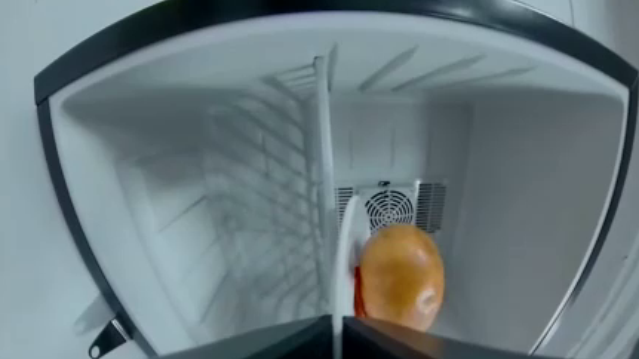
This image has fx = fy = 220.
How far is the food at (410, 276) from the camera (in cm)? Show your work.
True size ≈ 6.0 cm
Edges: (360, 264), (444, 285)
Size in pixels = √((444 - 360)² + (285 - 264)²) = 87 px
Distance from the camera = focal length · true size / size in pixels = 220 · 6.0 / 87 = 15.2 cm
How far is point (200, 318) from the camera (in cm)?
23.7
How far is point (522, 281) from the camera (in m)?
0.23
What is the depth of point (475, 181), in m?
0.31
